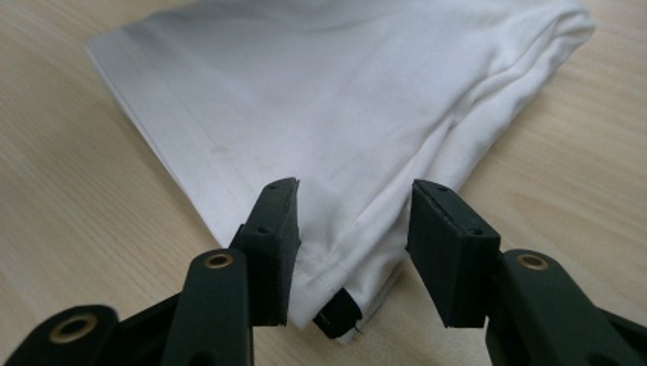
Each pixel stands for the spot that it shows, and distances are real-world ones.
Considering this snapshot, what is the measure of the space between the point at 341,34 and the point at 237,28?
58 millimetres

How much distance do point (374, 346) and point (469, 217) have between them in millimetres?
60

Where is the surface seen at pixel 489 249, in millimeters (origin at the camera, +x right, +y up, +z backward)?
(34, -13, -68)

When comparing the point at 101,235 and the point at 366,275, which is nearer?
the point at 366,275

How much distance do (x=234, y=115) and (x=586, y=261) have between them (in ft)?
0.50

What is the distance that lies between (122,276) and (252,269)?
0.09 metres

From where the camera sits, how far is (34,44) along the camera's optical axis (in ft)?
0.69

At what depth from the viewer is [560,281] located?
0.06 metres

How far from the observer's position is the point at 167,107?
161 millimetres

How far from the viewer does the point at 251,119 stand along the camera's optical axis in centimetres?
15.1

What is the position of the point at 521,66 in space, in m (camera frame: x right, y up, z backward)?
(0.086, 0.051, -0.143)

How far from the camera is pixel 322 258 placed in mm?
99

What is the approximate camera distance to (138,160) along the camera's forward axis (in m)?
0.15

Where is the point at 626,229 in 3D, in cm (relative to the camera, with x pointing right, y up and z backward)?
(11.1, -1.7, -12.1)

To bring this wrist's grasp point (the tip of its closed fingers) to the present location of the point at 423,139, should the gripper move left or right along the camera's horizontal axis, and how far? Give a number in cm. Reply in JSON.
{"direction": "right", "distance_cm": 3.0}

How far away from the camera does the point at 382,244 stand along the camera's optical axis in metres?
0.10

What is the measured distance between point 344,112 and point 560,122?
96 millimetres

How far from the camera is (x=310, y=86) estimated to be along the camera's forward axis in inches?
6.30

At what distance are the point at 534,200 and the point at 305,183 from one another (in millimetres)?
90

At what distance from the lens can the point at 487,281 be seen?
7.0 cm

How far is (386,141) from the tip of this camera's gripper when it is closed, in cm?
3.4

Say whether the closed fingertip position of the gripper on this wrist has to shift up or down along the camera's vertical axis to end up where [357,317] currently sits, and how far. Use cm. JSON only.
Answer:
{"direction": "down", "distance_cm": 3.5}

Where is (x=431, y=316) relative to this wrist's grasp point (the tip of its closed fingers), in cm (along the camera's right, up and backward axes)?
(2.8, -3.7, 0.0)

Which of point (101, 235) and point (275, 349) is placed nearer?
point (275, 349)

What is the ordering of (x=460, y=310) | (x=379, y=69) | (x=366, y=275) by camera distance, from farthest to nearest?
1. (x=379, y=69)
2. (x=366, y=275)
3. (x=460, y=310)

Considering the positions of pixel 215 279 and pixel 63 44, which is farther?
pixel 63 44

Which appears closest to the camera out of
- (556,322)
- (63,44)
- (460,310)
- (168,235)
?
(556,322)
